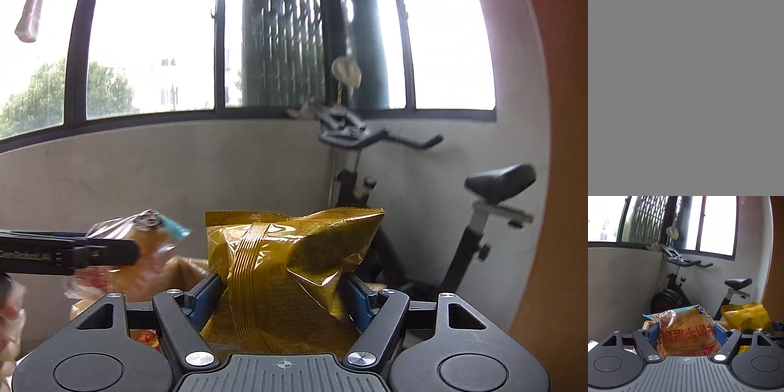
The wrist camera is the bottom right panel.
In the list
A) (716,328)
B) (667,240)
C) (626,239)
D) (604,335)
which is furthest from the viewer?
(667,240)

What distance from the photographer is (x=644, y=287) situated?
1264mm

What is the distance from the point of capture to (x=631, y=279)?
1075 millimetres

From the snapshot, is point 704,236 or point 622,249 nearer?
point 622,249

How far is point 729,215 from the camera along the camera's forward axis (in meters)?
1.106

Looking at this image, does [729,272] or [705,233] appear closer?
[729,272]

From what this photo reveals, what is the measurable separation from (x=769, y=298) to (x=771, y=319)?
0.413 feet

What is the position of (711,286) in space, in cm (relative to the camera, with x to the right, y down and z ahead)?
(28.4, -8.9, 124.4)

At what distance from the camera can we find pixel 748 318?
18.8cm

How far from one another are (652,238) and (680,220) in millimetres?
497

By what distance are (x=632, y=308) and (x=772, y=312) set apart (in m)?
1.266

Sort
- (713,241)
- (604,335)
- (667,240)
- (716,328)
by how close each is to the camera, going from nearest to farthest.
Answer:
(716,328) < (604,335) < (713,241) < (667,240)

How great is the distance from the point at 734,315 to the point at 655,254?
1323 mm

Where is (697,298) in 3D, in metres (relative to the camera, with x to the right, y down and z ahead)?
(0.135, 0.047, 1.352)

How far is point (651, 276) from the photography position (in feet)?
4.379

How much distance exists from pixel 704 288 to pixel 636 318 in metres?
0.870

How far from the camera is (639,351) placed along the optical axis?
6.7cm

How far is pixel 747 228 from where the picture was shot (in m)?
0.951

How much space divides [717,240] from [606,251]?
4.074ft

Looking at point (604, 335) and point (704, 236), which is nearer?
point (604, 335)

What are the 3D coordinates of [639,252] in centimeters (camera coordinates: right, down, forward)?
(-50.0, -44.7, 109.9)

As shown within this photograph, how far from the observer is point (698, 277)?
1301 millimetres

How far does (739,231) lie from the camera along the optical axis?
101.3 centimetres
